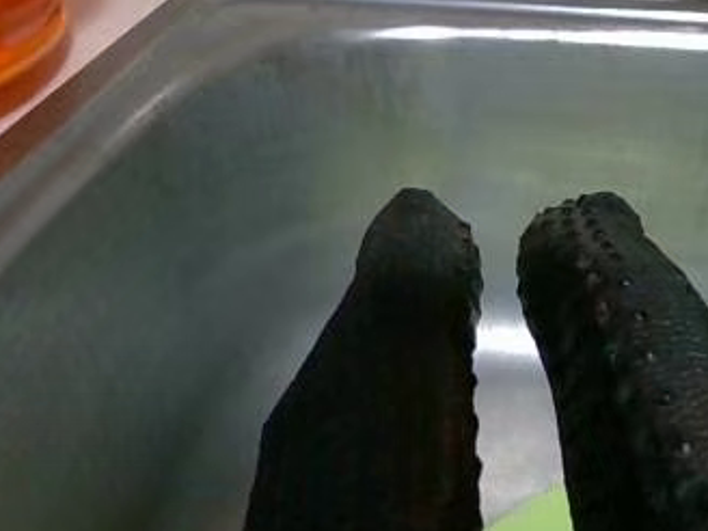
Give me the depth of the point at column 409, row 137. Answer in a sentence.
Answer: Measured from the camera, the point at column 409, row 137 is 378 mm away.
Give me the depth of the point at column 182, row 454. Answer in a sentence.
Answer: Measured from the camera, the point at column 182, row 454 is 332 mm away.
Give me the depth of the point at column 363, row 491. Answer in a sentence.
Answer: Measured from the camera, the point at column 363, row 491 is 63 mm away.
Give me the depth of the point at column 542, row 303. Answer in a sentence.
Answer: Measured from the camera, the point at column 542, row 303 is 94 mm away.
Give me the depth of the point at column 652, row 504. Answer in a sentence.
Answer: Measured from the camera, the point at column 652, row 504 is 63 mm away.
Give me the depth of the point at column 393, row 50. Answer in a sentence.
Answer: Measured from the camera, the point at column 393, row 50 is 361 mm away.
